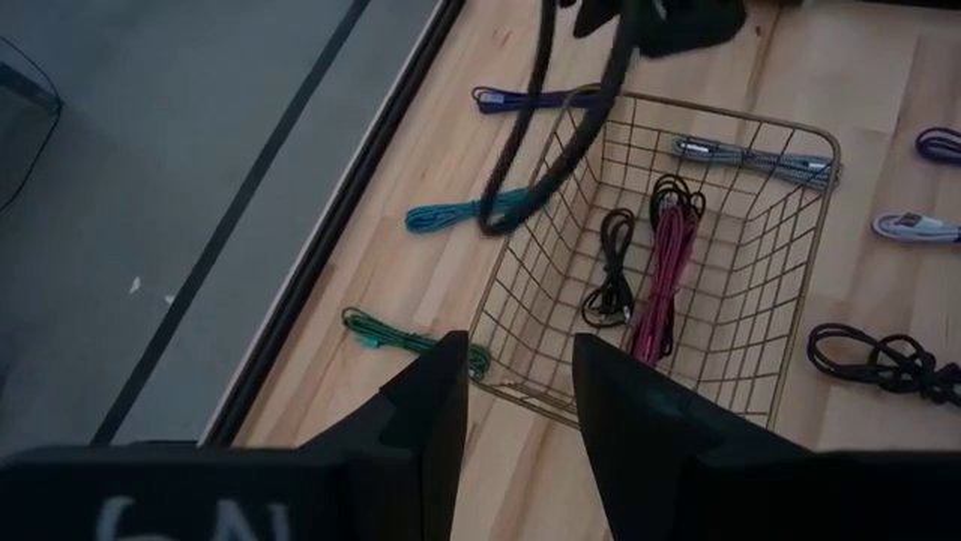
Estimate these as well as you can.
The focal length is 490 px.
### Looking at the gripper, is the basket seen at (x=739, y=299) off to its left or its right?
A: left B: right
B

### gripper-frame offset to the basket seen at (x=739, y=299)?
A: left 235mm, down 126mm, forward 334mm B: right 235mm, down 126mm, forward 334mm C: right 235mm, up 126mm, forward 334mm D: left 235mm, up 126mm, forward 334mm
B

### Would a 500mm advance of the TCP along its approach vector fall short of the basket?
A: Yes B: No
B

